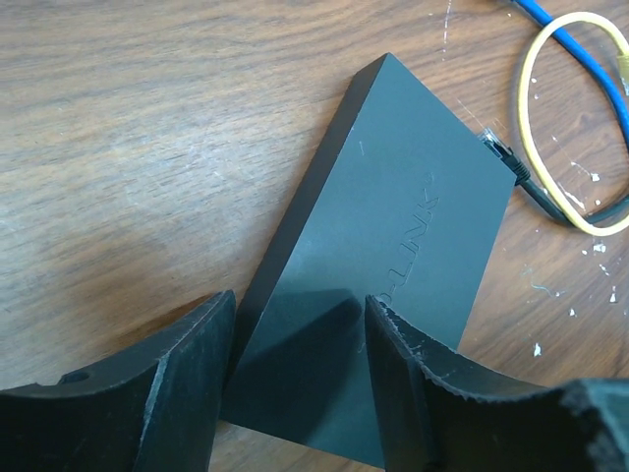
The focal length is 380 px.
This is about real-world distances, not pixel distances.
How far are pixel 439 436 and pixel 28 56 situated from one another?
158 millimetres

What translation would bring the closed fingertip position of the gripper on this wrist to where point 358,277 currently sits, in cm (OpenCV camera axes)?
(2.3, -0.9, 0.4)

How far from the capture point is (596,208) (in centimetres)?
29.0

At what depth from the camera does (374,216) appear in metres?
0.157

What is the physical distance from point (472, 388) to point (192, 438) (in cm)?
7.1

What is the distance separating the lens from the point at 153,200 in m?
0.141

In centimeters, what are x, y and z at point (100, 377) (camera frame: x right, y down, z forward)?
(-4.1, 2.6, 7.1)

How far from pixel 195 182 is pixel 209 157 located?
0.012 meters

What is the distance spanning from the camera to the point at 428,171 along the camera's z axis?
0.169m

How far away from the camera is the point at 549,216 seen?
26.0cm

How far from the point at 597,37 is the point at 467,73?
155mm

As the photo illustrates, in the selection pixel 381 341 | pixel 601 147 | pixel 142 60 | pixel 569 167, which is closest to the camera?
pixel 381 341

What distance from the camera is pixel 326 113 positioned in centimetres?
17.6

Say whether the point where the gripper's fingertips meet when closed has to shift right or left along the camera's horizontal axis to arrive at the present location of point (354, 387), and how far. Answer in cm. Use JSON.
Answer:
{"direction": "right", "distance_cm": 2.1}

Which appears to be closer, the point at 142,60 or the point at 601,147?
the point at 142,60

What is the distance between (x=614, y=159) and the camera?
0.303 m

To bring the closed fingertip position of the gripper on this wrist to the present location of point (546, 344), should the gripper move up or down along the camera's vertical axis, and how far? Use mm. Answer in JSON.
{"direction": "down", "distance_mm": 48}

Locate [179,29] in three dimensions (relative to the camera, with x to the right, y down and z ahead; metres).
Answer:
(-0.054, -0.080, 0.145)

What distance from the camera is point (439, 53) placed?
21.1 centimetres

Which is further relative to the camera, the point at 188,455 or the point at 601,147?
the point at 601,147

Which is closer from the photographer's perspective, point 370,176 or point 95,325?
point 95,325

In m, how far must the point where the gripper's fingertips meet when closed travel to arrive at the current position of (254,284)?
0.020

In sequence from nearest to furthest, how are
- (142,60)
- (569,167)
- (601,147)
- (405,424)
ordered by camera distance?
(405,424)
(142,60)
(569,167)
(601,147)

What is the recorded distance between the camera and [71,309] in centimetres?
12.9

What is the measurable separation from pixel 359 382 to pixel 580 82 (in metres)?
0.278

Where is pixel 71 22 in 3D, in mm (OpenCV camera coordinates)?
(-85, -74, 128)

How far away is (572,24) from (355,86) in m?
0.212
